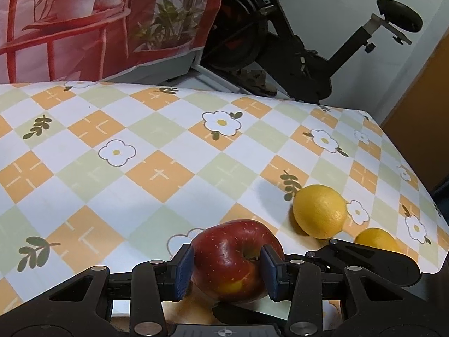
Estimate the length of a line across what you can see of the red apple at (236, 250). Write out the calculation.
True size ≈ 5.1 cm
Edges: (236, 219), (238, 301)
Size in the image = sqrt((238 - 236)^2 + (301 - 219)^2) = 82 px
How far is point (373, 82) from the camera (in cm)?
114.9
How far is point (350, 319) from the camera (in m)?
0.060
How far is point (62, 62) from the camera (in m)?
0.603
